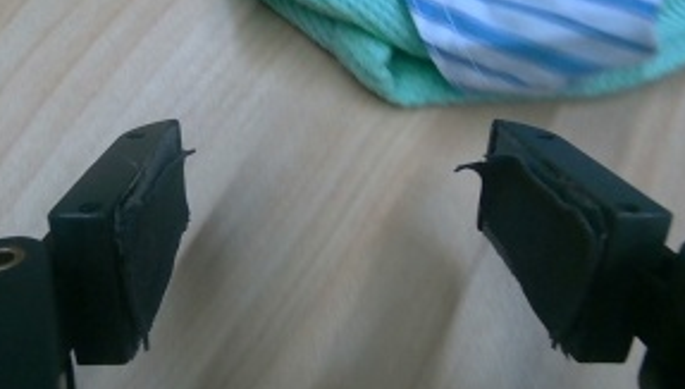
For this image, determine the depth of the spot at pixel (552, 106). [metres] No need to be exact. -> The depth is 0.14 m.
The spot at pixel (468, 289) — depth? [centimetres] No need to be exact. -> The depth is 12 cm.
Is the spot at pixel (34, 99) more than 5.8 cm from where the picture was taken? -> Yes.
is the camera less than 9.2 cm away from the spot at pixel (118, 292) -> Yes.
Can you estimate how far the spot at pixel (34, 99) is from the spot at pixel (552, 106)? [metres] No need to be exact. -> About 0.13 m, straight-line.
